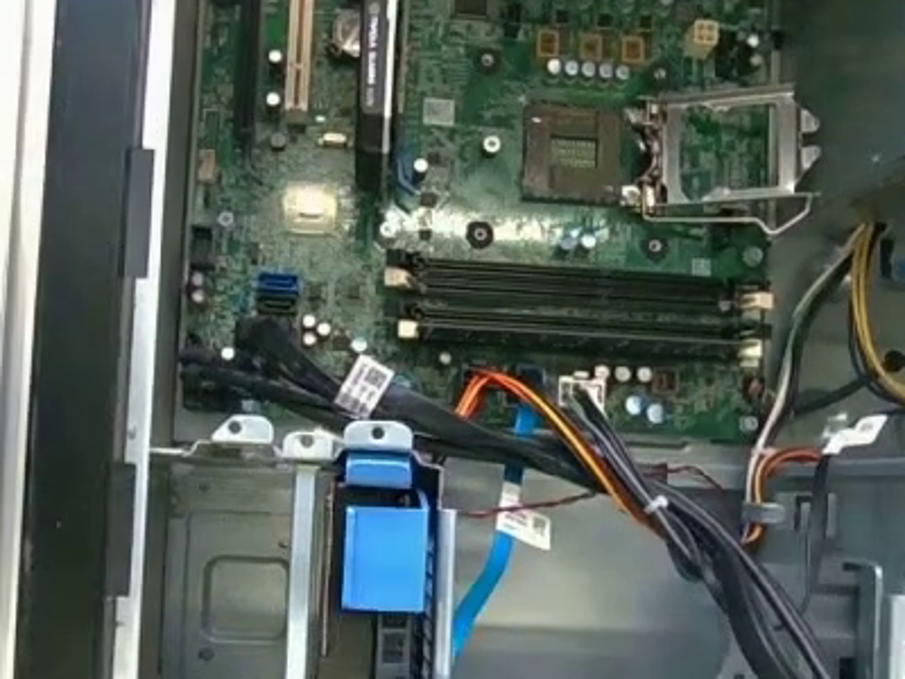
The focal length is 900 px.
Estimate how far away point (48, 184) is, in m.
0.209
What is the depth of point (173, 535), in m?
0.376
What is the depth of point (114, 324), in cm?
21.0
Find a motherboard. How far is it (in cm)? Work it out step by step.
Position in the image: (501, 132)
Endpoints: (197, 141), (798, 176)
Size in the image = sqrt((798 - 197)^2 + (176 - 141)^2) = 602 px
Real size: about 24.5 cm
Depth = focal length * real size / size in the image = 900 * 24.5 / 602 = 36.6 cm
